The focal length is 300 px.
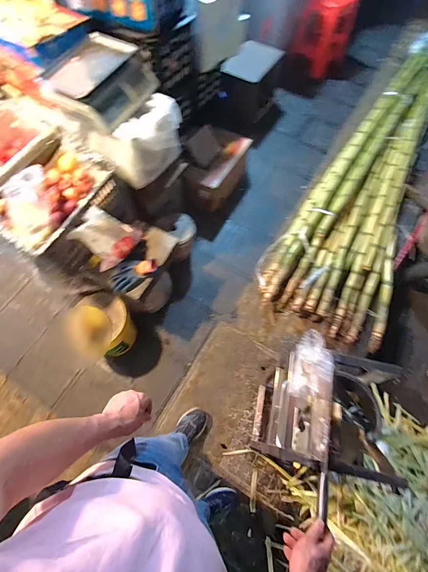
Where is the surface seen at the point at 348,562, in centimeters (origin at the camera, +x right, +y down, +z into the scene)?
(50.6, 103.6, 111.6)

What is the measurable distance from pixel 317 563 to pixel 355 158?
7.107 ft

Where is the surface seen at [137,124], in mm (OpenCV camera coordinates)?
(-312, -656, 1209)

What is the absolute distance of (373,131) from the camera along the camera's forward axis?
7.116ft

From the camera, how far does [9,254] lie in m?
1.728

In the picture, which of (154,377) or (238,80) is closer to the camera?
(154,377)

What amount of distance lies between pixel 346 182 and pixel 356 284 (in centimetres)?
69.4

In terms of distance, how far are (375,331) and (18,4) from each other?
2253 millimetres

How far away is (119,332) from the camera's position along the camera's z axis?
4.416 ft

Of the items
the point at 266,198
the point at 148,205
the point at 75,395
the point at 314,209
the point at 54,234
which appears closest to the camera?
the point at 54,234

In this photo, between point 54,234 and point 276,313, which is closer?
point 54,234

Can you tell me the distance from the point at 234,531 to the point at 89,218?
1421mm

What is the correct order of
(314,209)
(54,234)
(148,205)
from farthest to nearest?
(314,209) → (148,205) → (54,234)

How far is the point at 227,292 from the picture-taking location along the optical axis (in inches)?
68.22

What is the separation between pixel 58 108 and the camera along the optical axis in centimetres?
132.3

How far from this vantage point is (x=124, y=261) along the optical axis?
1.358 m

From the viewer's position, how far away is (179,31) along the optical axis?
4.591 ft

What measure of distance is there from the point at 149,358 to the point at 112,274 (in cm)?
47.7

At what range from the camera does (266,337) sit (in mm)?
1620

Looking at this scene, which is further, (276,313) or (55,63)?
(276,313)

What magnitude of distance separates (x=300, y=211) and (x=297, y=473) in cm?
144.5

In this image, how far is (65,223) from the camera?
1.185m

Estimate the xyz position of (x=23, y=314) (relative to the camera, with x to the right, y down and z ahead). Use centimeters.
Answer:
(-104.5, 15.4, 162.9)
